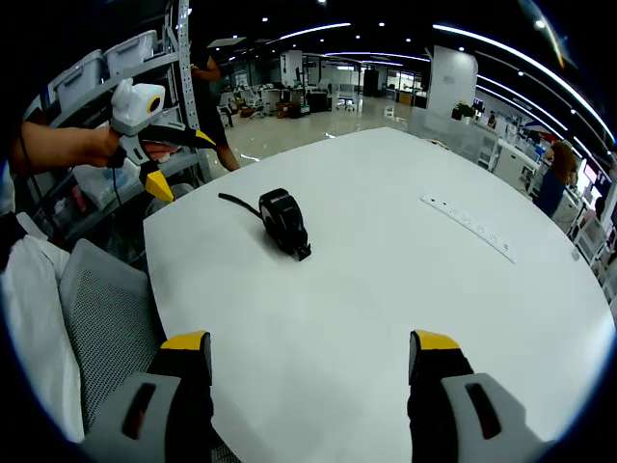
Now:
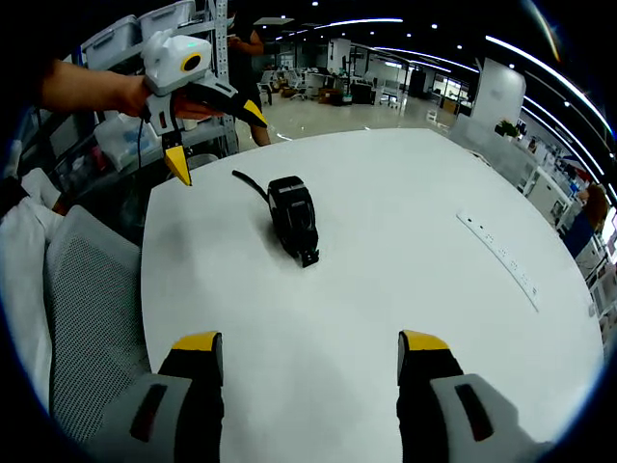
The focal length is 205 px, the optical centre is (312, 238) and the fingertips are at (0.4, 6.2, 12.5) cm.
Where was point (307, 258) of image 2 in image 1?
[301, 252]
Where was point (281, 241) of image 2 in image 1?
[278, 242]
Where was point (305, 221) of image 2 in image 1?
[296, 222]
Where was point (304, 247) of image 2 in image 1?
[297, 244]
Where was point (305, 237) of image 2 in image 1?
[297, 236]
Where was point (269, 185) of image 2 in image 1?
[260, 199]
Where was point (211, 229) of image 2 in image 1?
[209, 244]
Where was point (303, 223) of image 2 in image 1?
[295, 224]
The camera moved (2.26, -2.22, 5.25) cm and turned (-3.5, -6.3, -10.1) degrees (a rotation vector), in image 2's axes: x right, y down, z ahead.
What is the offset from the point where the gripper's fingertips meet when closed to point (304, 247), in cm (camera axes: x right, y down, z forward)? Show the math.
Same point in image 1: (297, 244)
Lens distortion: small
With the camera's turn undone = (297, 244) rotated by (3.5, 6.3, 10.1) degrees = (320, 231)
Disparity in x = 320 - 304 = 16 px
Pixels from centre = 320 - 312 = 8 px
Depth = (focal length · move right - pixels from centre · move ahead) / disparity = (205 · 2.26 - 8 · 5.25) / 16 = (463.3 - 42) / 16 = 421.3 / 16 = 26.3 cm
Right of the camera = (x - centre x) · depth / focal length = (304 - 312) · 26.3 / 205 = -1.0 cm
Down from the camera = (y - centre y) · depth / focal length = (247 - 238) · 26.3 / 205 = 1.2 cm
From the fingertips = (right, down, depth) - fingertips = (-1.0, 1.2, 26.3) - (0.4, 6.2, 12.5) = (-1.4, -5.0, 13.8) cm
Between the fingers? no
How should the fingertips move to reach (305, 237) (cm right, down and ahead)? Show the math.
Same point in image 1: (297, 236)
Lens distortion: small
With the camera's turn undone = (297, 236) rotated by (3.5, 6.3, 10.1) degrees = (321, 223)
Disparity in x = 321 - 305 = 16 px
Pixels from centre = 321 - 312 = 9 px
Depth = (focal length · move right - pixels from centre · move ahead) / disparity = (205 · 2.26 - 9 · 5.25) / 16 = (463.3 - 47.25) / 16 = 416.05 / 16 = 26.0 cm
Right of the camera = (x - centre x) · depth / focal length = (305 - 312) · 26.0 / 205 = -0.9 cm
Down from the camera = (y - centre y) · depth / focal length = (237 - 238) · 26.0 / 205 = -0.1 cm
From the fingertips = (right, down, depth) - fingertips = (-0.9, -0.1, 26.0) - (0.4, 6.2, 12.5) = (-1.3, -6.3, 13.5) cm
Between the fingers? no
